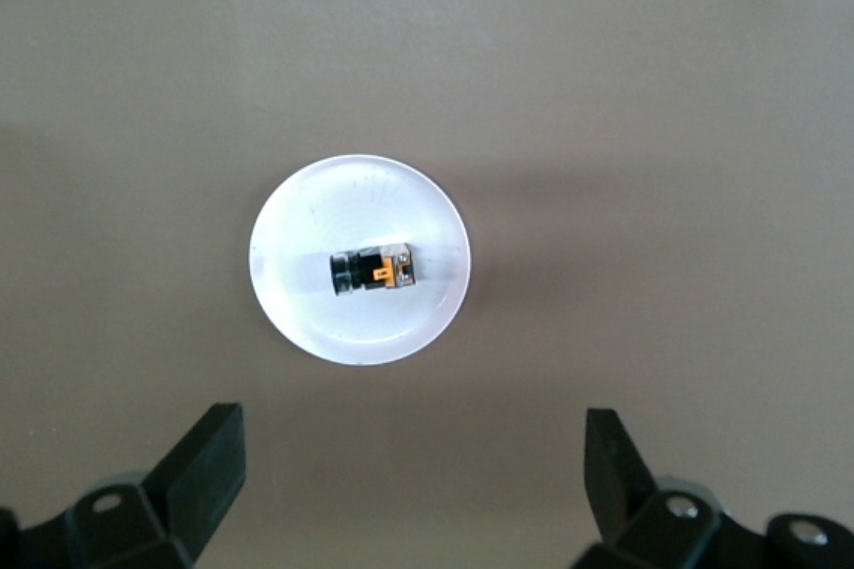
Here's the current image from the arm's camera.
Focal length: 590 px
**How far does the switch lie from the point of view of this shot?**
47.4 cm

**How far does the plate lie from the point of view of this shot?**
49.9 cm

**I'd like the real length of the switch, please.**
6.5 cm

**I'd like to know the width of the switch.**
3.4 cm

